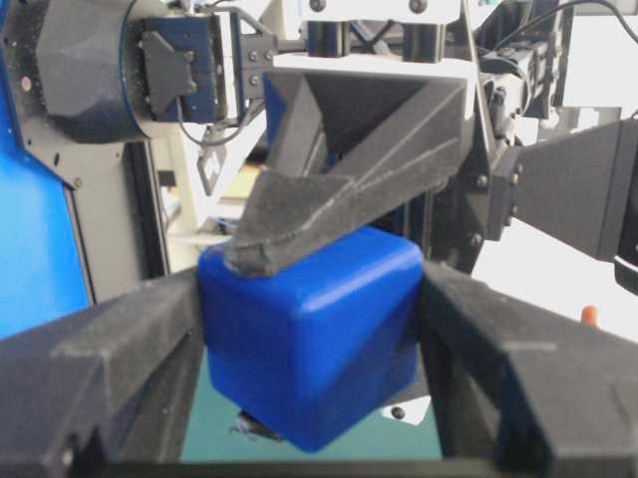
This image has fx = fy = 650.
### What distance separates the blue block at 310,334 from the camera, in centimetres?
11.7cm or so.

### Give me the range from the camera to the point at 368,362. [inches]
Roughly 5.2in.

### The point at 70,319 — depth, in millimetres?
I'd say 108mm.

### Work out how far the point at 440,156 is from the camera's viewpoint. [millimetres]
Estimated at 167mm.

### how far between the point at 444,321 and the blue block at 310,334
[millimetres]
Approximately 25mm.

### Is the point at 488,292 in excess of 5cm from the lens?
yes

